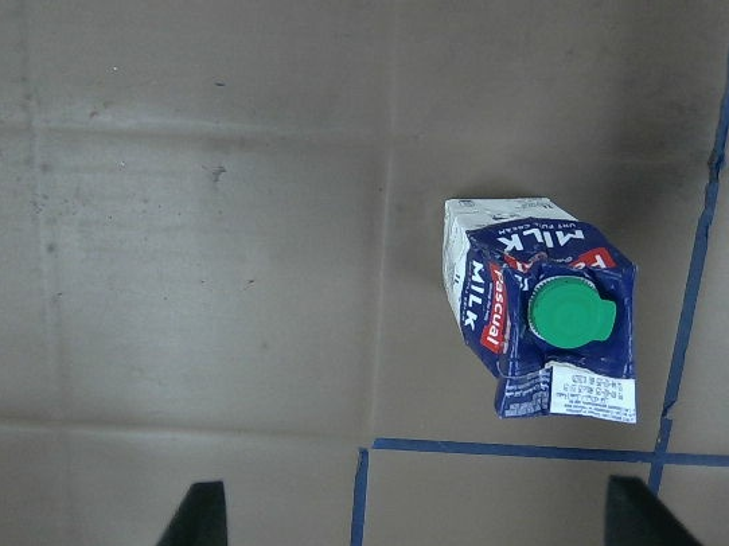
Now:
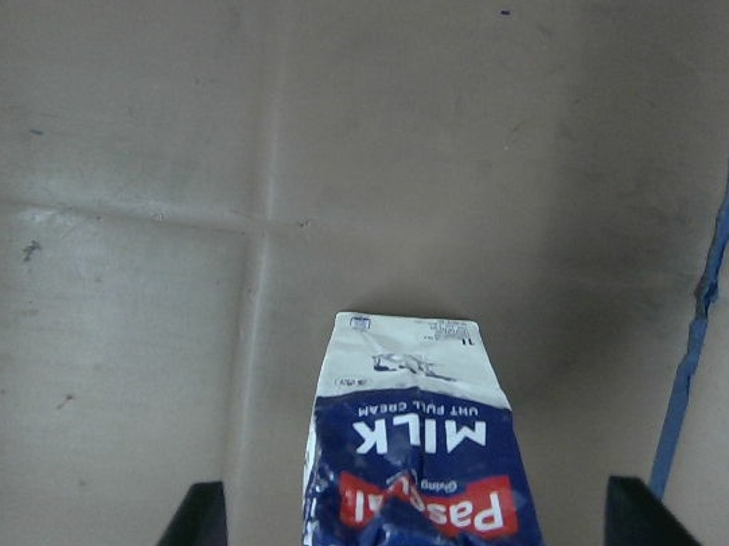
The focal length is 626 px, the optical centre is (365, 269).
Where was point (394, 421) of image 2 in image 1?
[524, 233]
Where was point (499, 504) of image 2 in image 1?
[601, 259]
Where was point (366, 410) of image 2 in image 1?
[503, 231]
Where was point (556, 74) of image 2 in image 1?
[597, 8]
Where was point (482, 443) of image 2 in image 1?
[582, 238]
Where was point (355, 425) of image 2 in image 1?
[499, 239]
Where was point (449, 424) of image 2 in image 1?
[558, 232]
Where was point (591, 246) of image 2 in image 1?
[629, 134]
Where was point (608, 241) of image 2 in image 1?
[642, 129]
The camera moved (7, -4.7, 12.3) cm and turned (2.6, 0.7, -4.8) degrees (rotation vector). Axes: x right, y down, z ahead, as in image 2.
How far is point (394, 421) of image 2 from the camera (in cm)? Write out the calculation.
Match in image 1: (524, 233)
Lens distortion: small
Without the rotation = (524, 233) rotated by (-2.6, -0.7, 4.8) degrees = (517, 275)
Disparity in y = 275 − 421 = -146 px
Pixels from centre = 275 − 269 = 6 px
Depth = (focal length × move down − pixels from centre × move ahead) ÷ disparity = (626 × (-4.7) − 6 × 12.3) ÷ (-146) = (-2942.2 − 73.8) ÷ (-146) = -3016 ÷ (-146) = 20.7 cm
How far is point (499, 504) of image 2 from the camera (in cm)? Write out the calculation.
Match in image 1: (601, 259)
Lens distortion: small
Without the rotation = (601, 259) rotated by (-2.6, -0.7, 4.8) degrees = (591, 307)
Disparity in y = 307 − 504 = -197 px
Pixels from centre = 307 − 269 = 38 px
Depth = (focal length × move down − pixels from centre × move ahead) ÷ disparity = (626 × (-4.7) − 38 × 12.3) ÷ (-197) = (-2942.2 − 467.4) ÷ (-197) = -3409.6 ÷ (-197) = 17.3 cm
